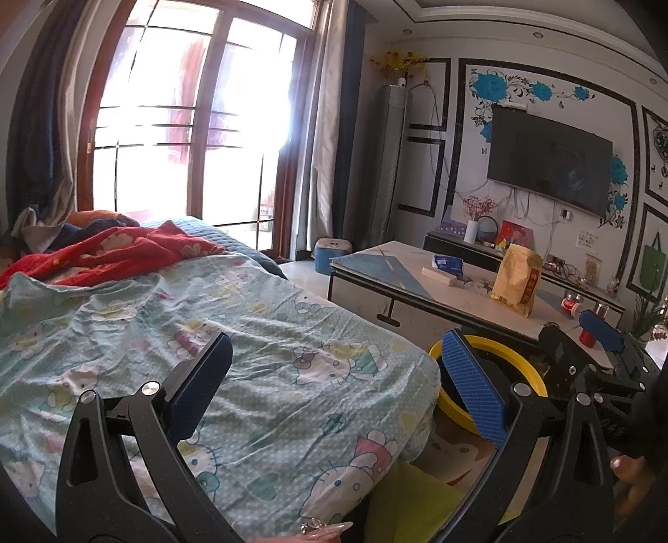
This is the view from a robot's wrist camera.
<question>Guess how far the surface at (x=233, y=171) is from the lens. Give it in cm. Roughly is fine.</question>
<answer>Approximately 177 cm.</answer>
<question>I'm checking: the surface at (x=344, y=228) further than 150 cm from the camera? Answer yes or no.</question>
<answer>Yes.</answer>
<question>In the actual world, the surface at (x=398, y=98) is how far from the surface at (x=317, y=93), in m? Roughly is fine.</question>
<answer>Approximately 0.80 m.</answer>
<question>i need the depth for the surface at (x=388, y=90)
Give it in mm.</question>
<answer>Approximately 2010 mm.</answer>
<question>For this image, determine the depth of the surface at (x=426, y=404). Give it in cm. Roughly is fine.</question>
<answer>Approximately 28 cm.</answer>
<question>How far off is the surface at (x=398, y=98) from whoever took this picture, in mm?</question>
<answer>Approximately 2021 mm.</answer>
